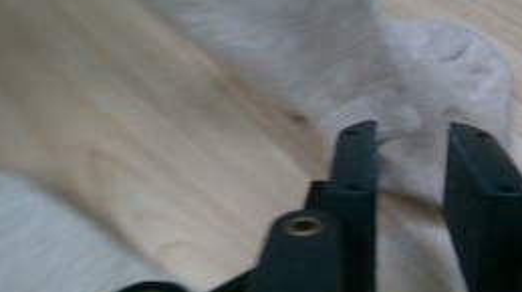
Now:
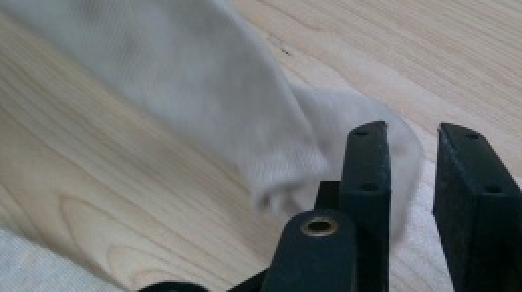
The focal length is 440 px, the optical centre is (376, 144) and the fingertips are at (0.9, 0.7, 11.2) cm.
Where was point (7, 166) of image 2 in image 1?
[42, 113]
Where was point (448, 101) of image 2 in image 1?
out of view
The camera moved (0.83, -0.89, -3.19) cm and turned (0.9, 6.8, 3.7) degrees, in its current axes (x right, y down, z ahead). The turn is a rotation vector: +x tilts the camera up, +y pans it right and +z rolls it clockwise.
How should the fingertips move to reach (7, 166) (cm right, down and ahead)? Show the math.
In image 1: (42, 113)
Lens distortion: small
Corrected for the turn = (42, 113) rotated by (-0.9, -6.8, -3.7) degrees = (-50, 143)
Shift in x = -50 − 7 = -57 px
Pixels from centre = -50 − 376 = -426 px
Depth = (focal length × move right − pixels from centre × move ahead) ÷ shift = (440 × 0.83 − (-426) × (-3.19)) ÷ (-57) = (365.2 − 1358.94) ÷ (-57) = -993.74 ÷ (-57) = 17.4 cm
Right of the camera ≈ -14.8 cm
Down from the camera ≈ 0.9 cm
Offset = (right, down, depth) − fingertips = (-14.8, 0.9, 17.4) − (0.9, 0.7, 11.2) = (-15.7, 0.2, 6.2) cm
Between the fingers? no
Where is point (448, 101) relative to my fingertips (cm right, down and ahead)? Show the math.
In image 1: out of view, so can't triangulate
Depth ≈ 19.2 cm
Right of the camera = (x − centre x) × depth ÷ focal length = (448 − 376) × 19.2 ÷ 440 = 3.1 cm
Down from the camera = (y − centre y) × depth ÷ focal length = (101 − 144) × 19.2 ÷ 440 = -1.9 cm
Offset = (right, down, depth) − fingertips = (3.1, -1.9, 19.2) − (0.9, 0.7, 11.2) = (2.2, -2.6, 8.0) cm
Between the fingers? no
